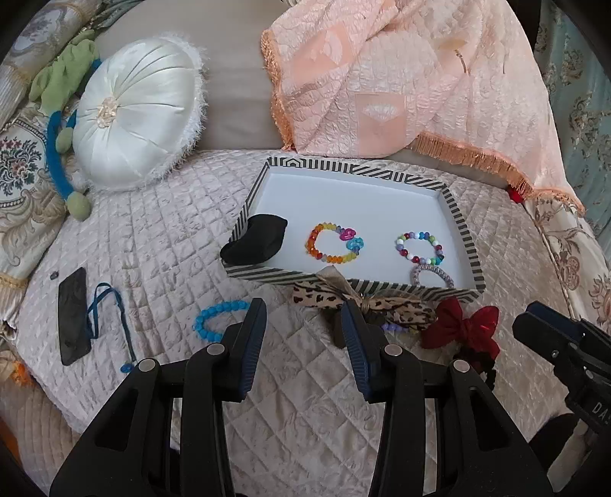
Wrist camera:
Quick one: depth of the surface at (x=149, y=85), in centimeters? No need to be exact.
Approximately 30 centimeters.

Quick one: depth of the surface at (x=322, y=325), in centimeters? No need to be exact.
Approximately 24 centimeters.

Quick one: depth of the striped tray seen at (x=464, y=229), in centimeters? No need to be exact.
Approximately 30 centimeters.

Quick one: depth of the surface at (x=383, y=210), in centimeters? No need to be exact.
Approximately 36 centimeters.

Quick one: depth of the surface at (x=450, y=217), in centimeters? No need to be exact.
Approximately 34 centimeters.

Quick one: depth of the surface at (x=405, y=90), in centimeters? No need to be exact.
Approximately 35 centimeters.

